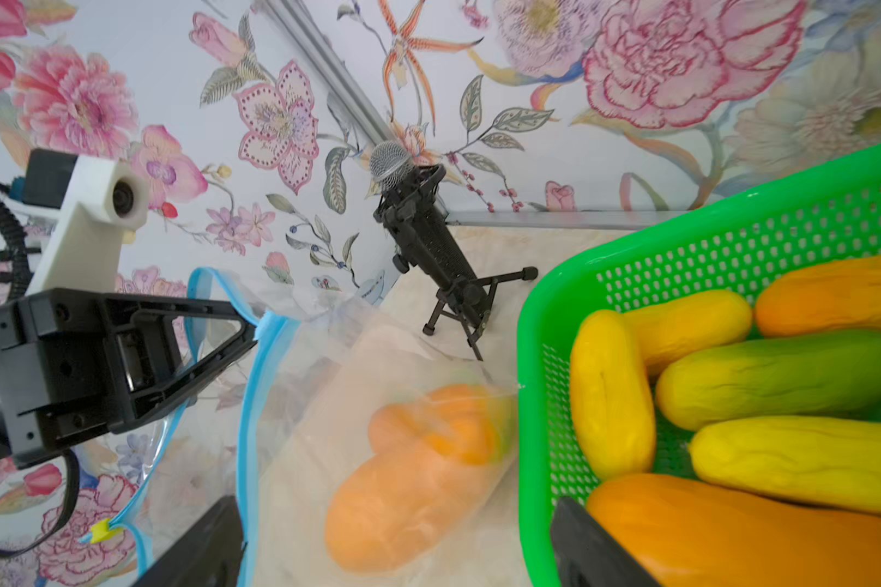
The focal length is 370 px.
tool-frame move to the green basket at (736, 253) (cm; use signs: + is right and up and forward): (24.0, 0.6, 19.5)
tool tip to the mango at (831, 373) (cm): 27.7
